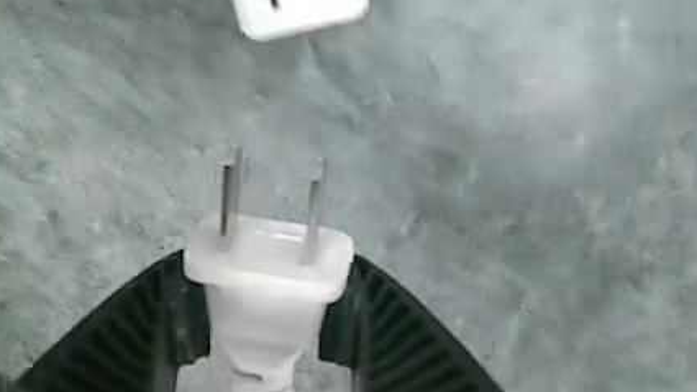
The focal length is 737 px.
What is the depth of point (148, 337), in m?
0.107
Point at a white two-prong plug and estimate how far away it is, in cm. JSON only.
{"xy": [266, 258], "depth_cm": 12.7}
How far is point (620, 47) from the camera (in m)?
0.192
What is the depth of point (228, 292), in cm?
12.4
